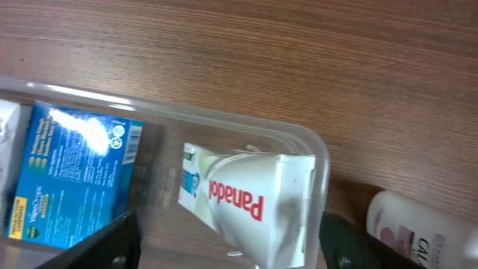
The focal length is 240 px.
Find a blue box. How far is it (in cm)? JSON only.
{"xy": [82, 145], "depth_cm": 18.7}
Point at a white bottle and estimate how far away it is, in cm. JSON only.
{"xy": [429, 235], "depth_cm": 13.6}
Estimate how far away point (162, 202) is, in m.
0.22
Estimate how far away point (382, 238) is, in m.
0.18
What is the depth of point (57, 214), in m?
0.19
